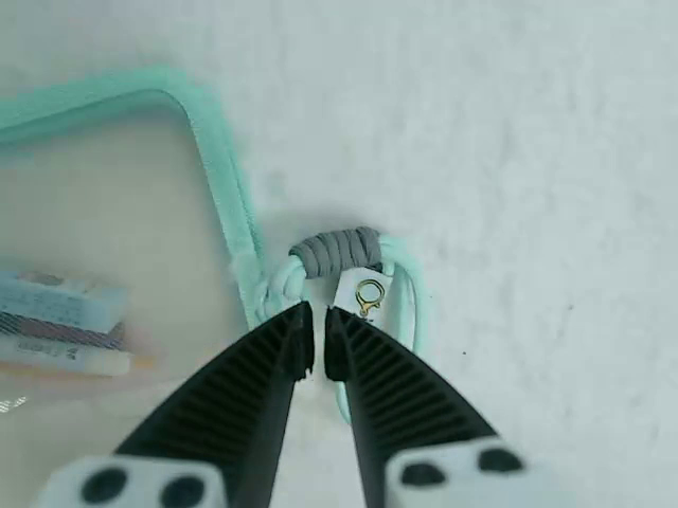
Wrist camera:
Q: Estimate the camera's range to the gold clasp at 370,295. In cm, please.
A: 21.0 cm
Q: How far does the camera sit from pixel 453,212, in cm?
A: 20.0 cm
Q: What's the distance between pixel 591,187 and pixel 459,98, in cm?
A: 6.6 cm
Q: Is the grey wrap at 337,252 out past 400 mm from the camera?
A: No
